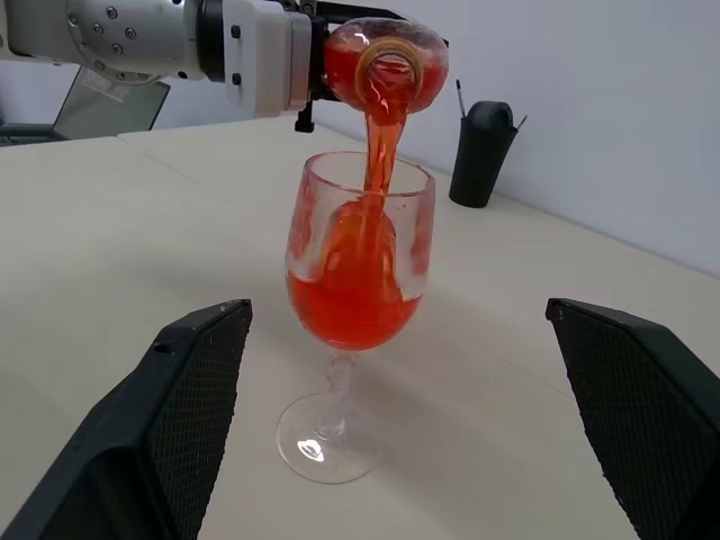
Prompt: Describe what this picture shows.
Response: A robot arm pours red liquid from a bottle into a stemmed glass on a pale table, with two dark gripper fingers in the foreground and a black cup of pens behind.

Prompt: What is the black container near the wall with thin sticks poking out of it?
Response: A pen holder

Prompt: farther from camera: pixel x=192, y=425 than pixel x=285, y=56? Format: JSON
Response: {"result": false}

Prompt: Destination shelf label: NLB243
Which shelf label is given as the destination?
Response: NLB243

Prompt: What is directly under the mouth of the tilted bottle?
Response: A clear stemmed wine glass is under the mouth of the bottle.

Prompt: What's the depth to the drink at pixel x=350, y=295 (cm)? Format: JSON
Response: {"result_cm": 19.4}

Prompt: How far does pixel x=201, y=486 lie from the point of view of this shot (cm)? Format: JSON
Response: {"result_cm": 7.3}

